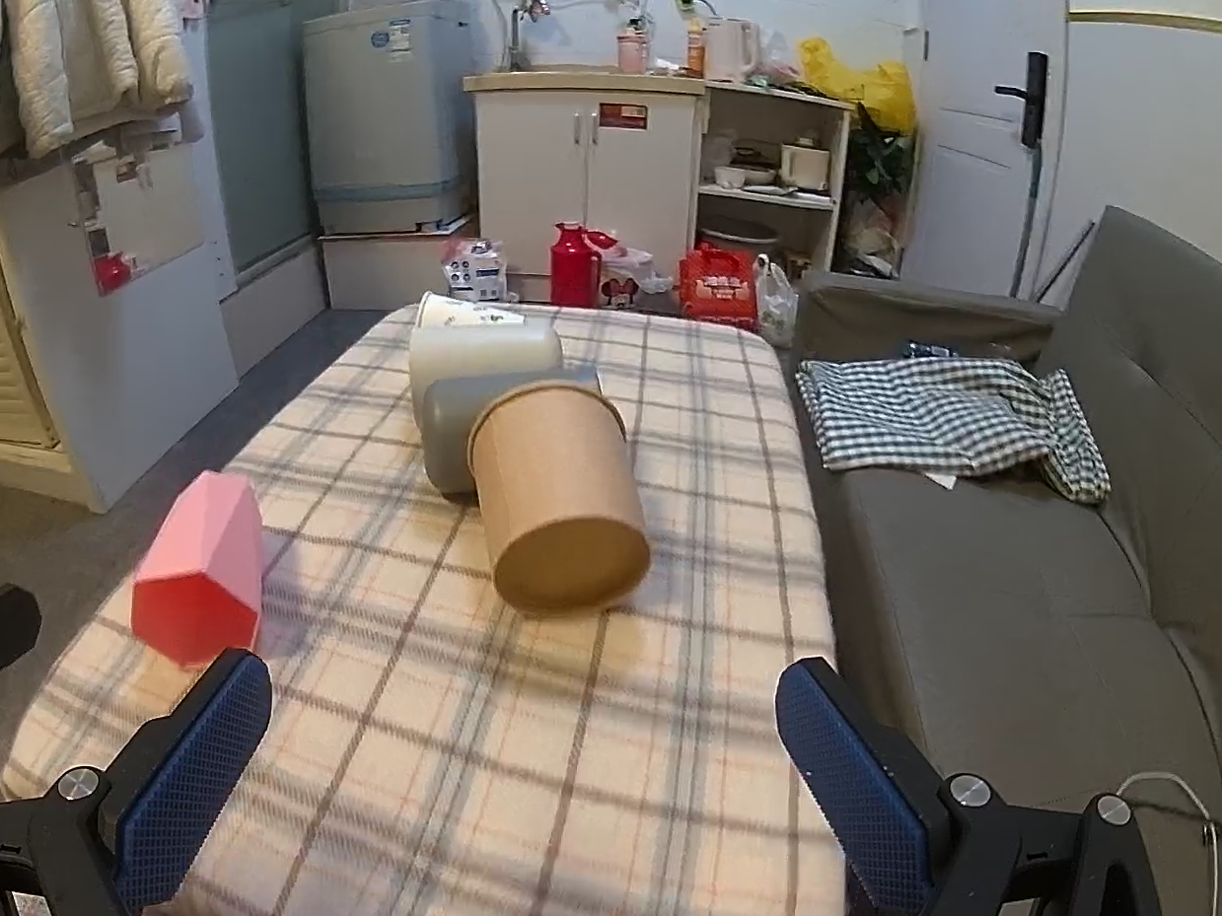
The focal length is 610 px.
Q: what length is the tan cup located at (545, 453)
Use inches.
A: 5 in
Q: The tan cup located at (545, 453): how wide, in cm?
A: 7 cm
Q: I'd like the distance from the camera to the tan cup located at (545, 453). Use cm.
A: 27 cm
